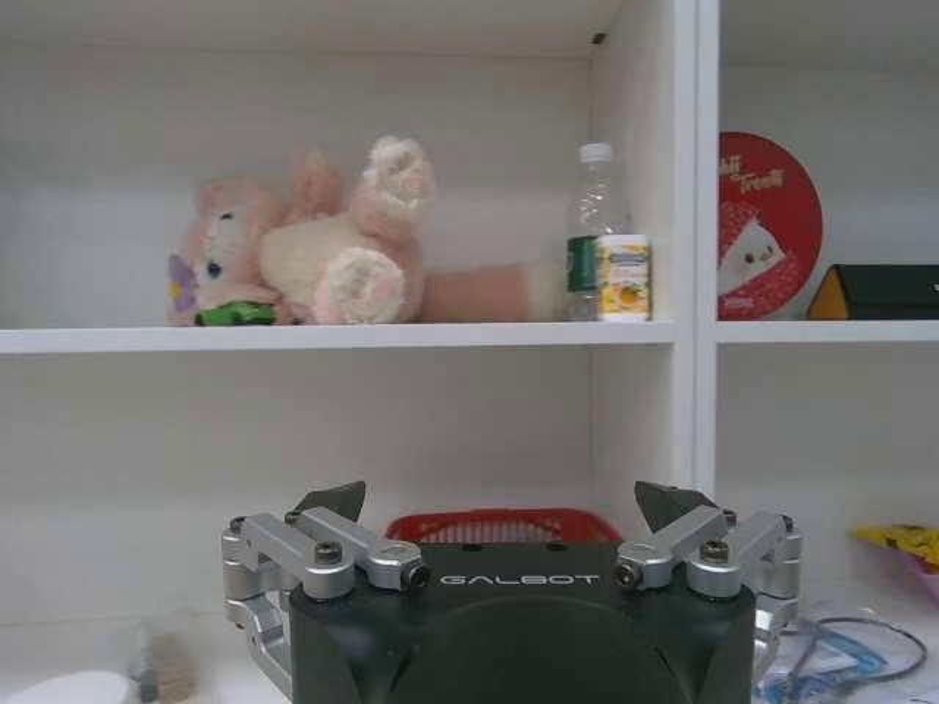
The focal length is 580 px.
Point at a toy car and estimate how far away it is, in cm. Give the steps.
Position in the image: (236, 314)
Edges: (198, 313), (275, 313)
Apparent span = 275 - 198 = 77 px
Actual span ≈ 7.3 cm
Depth = focal length * actual span / apparent span = 580 * 7.3 / 77 = 55.0 cm
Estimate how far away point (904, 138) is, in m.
0.746
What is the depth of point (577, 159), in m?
0.706
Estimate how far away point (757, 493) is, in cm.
75.8
